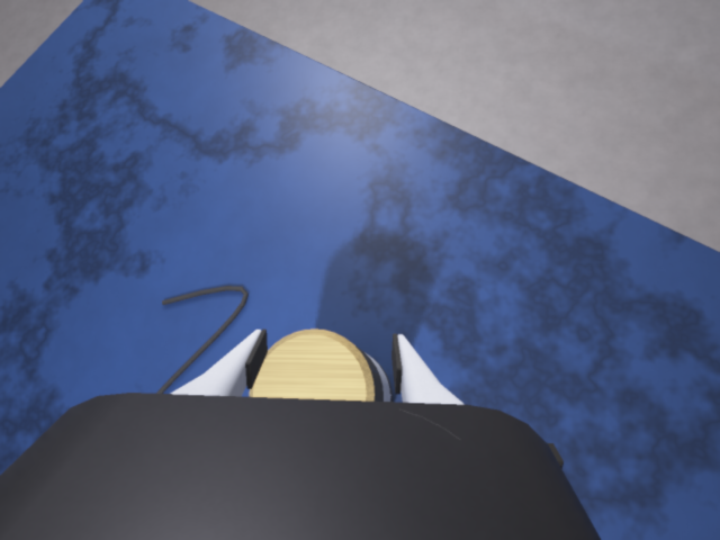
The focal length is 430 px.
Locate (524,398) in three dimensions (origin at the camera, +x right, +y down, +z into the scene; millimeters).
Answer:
(124, 97, 323)

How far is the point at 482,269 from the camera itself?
0.358m

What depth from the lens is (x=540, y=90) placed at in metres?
1.463

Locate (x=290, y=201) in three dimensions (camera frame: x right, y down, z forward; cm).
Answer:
(-6.6, -6.5, 40.9)

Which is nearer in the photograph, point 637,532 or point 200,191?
point 637,532

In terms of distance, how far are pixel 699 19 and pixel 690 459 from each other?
1757 millimetres

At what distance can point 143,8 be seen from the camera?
0.527 meters

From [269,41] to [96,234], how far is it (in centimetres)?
27.7

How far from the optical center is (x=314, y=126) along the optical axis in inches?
16.94

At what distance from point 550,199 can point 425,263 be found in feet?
0.391

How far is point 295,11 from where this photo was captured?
69.53 inches

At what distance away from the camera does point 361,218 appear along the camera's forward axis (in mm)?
391

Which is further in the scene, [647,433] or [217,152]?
[217,152]

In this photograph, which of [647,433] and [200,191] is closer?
[647,433]

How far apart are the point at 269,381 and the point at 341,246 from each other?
0.166 metres

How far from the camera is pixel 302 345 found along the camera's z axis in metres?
0.251

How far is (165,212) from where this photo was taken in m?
0.430
